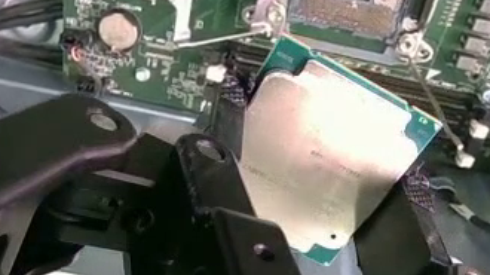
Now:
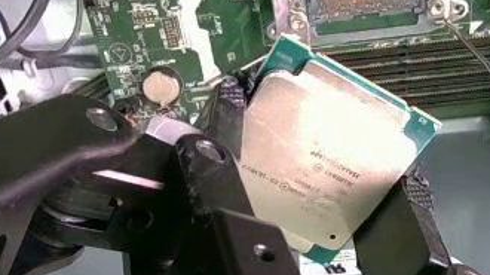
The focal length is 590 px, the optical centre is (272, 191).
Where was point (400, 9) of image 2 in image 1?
[373, 35]
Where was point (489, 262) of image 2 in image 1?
out of view
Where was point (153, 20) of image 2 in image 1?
out of view
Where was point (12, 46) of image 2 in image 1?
out of view
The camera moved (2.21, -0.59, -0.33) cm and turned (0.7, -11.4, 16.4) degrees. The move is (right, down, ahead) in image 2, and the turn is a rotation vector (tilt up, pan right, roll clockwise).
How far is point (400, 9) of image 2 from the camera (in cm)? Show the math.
Same point in image 1: (373, 35)
Lens distortion: small
Corrected for the turn = (373, 35) rotated by (-0.7, 11.4, -16.4) degrees = (447, -5)
Shift in x = 447 - 400 = 47 px
Pixels from centre = 447 - 272 = 175 px
Depth = (focal length × move right - pixels from centre × move ahead) / shift = (590 × 2.21 - 175 × (-0.33)) / 47 = (1303.9 - (-57.75)) / 47 = 1361.65 / 47 = 29.0 cm
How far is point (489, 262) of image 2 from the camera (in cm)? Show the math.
Same point in image 1: out of view, so can't triangulate
Depth ≈ 24.6 cm
